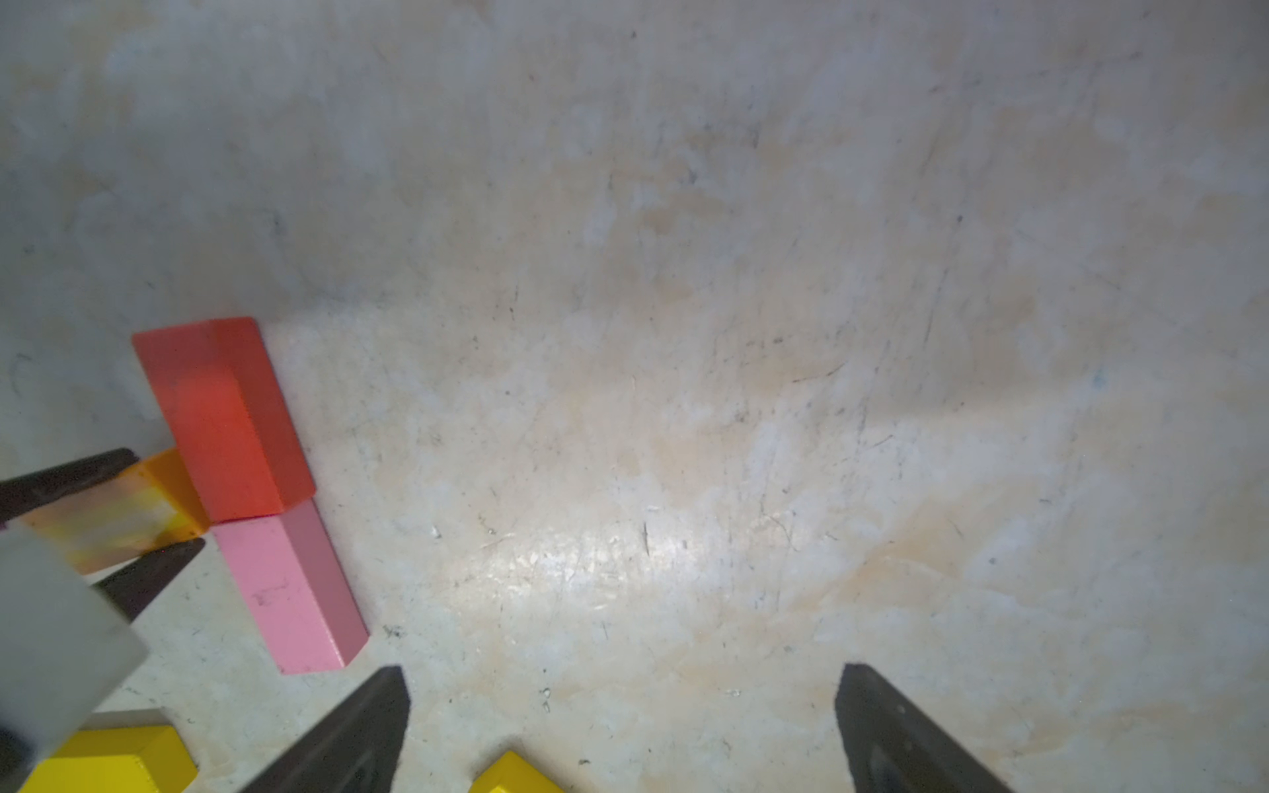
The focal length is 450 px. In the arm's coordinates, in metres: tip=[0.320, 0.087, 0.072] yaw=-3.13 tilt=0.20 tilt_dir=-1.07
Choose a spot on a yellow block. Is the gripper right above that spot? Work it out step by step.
Yellow block: pixel (134, 758)
Where the gripper would land: (647, 522)
Gap right in the picture ≈ -0.213 m
Gap up in the picture ≈ -0.109 m
Picture right, in the arm's axes = (cos(yaw), sin(yaw)) = (cos(-3.13), sin(-3.13)) = (-1.000, -0.012)
Picture up, in the arm's axes = (-sin(yaw), cos(yaw)) = (0.012, -1.000)
Move = gap right · picture right + gap up · picture up = -0.213 · (-1.000, -0.012) + (-0.109) · (0.012, -1.000) = (0.212, 0.112) m
Target = tip + move = (0.320, 0.087) + (0.212, 0.112) = (0.532, 0.199) m
Distance to move = √(0.212² + 0.112²) = 0.240 m
Lined up (within 0.02 m)? 0.240 ≥ 0.02, so no
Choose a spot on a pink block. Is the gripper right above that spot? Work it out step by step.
Pink block: pixel (279, 554)
Where the gripper would land: (647, 522)
Gap right in the picture ≈ -0.124 m
Gap up in the picture ≈ -0.012 m
Picture right, in the arm's axes = (cos(yaw), sin(yaw)) = (cos(-3.13), sin(-3.13)) = (-1.000, -0.012)
Picture up, in the arm's axes = (-sin(yaw), cos(yaw)) = (0.012, -1.000)
Move = gap right · picture right + gap up · picture up = -0.124 · (-1.000, -0.012) + (-0.012) · (0.012, -1.000) = (0.124, 0.013) m
Target = tip + move = (0.320, 0.087) + (0.124, 0.013) = (0.444, 0.100) m
Distance to move = √(0.124² + 0.013²) = 0.125 m
Lined up (within 0.02 m)? 0.125 ≥ 0.02, so no
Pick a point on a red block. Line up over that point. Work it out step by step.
Red block: pixel (205, 361)
Where the gripper would land: (647, 522)
Gap right in the picture ≈ -0.132 m
Gap up in the picture ≈ 0.052 m
Picture right, in the arm's axes = (cos(yaw), sin(yaw)) = (cos(-3.13), sin(-3.13)) = (-1.000, -0.012)
Picture up, in the arm's axes = (-sin(yaw), cos(yaw)) = (0.012, -1.000)
Move = gap right · picture right + gap up · picture up = -0.132 · (-1.000, -0.012) + 0.052 · (0.012, -1.000) = (0.133, -0.050) m
Target = tip + move = (0.320, 0.087) + (0.133, -0.050) = (0.453, 0.037) m
Distance to move = √(0.133² + (-0.050)²) = 0.142 m
Lined up already (within 0.02 m)? 0.142 ≥ 0.02, so no
